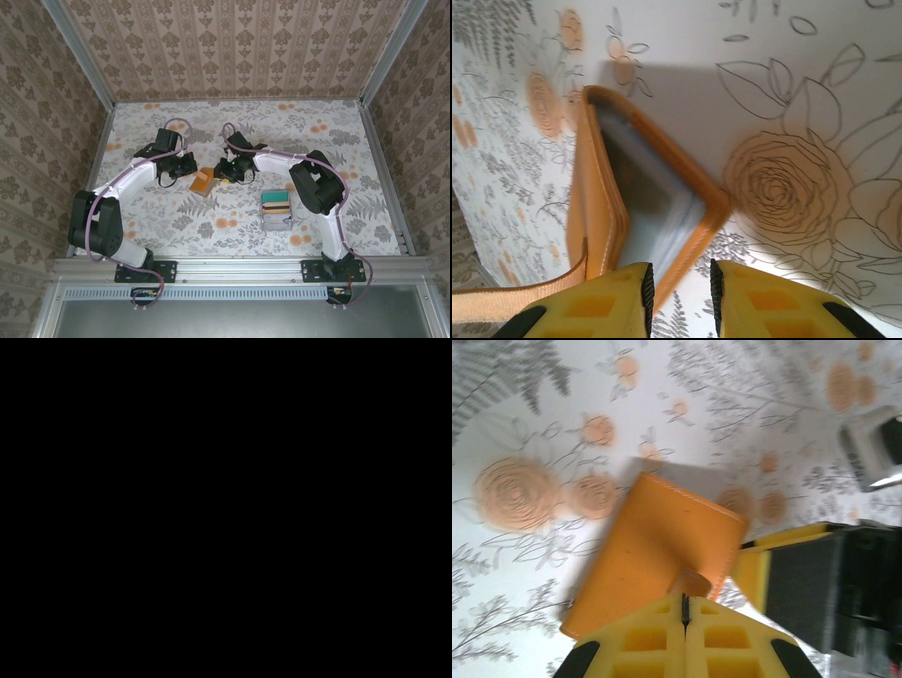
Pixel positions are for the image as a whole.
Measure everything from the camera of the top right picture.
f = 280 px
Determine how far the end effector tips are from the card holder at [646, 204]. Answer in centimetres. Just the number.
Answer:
3.5
